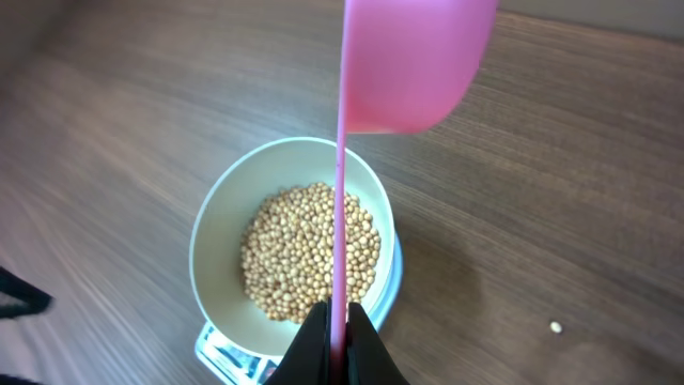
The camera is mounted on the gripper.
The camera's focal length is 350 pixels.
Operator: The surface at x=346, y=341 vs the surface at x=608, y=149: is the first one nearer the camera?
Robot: Yes
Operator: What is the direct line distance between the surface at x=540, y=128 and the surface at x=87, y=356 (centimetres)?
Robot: distance from the surface at x=540, y=128 to the surface at x=87, y=356 is roughly 55.5 centimeters
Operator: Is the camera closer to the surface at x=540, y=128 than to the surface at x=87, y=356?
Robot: Yes
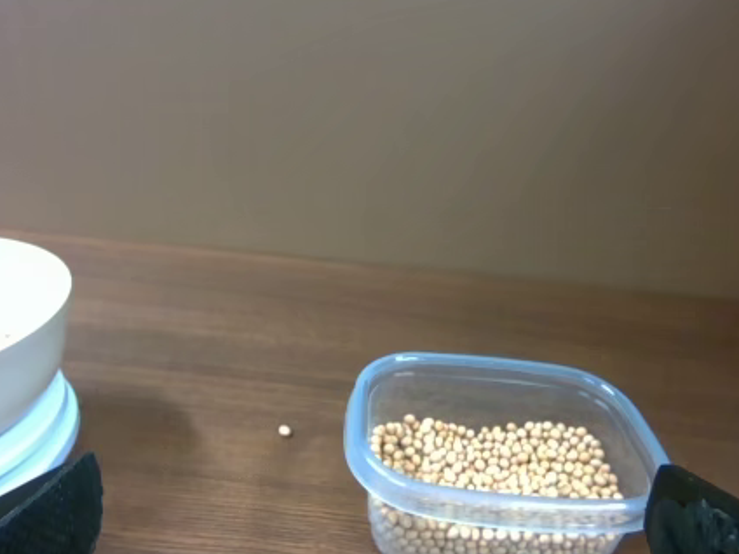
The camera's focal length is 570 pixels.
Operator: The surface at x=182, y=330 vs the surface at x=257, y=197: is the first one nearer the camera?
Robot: Yes
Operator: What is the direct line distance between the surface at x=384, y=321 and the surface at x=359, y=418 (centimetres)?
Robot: distance from the surface at x=384, y=321 to the surface at x=359, y=418 is roughly 24.0 centimeters
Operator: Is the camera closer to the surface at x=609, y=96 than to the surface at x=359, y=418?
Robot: No
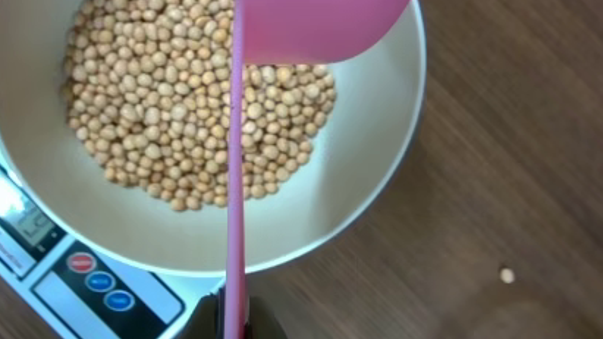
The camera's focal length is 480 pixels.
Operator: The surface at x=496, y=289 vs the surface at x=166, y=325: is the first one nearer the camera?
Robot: No
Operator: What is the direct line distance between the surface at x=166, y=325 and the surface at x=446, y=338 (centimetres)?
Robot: distance from the surface at x=166, y=325 to the surface at x=446, y=338 is roughly 16.2 centimeters
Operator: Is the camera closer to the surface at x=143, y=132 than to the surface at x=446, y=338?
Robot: Yes
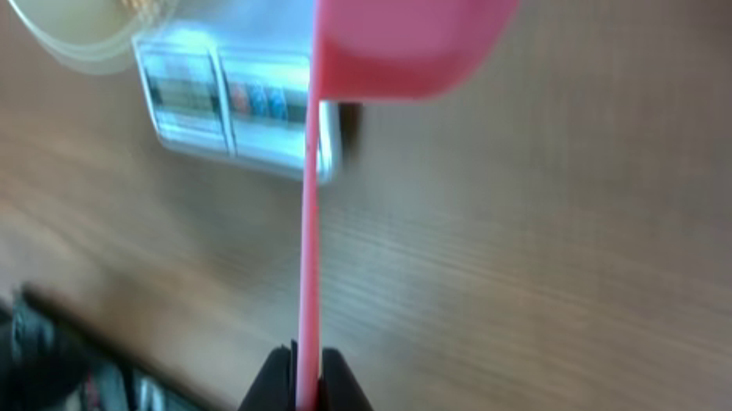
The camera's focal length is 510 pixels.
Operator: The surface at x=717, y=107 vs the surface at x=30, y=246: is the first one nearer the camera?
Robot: Yes
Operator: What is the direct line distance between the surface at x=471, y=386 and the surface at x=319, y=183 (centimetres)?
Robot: distance from the surface at x=471, y=386 to the surface at x=319, y=183 is roughly 14.4 centimeters
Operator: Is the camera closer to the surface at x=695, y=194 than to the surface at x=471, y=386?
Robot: Yes
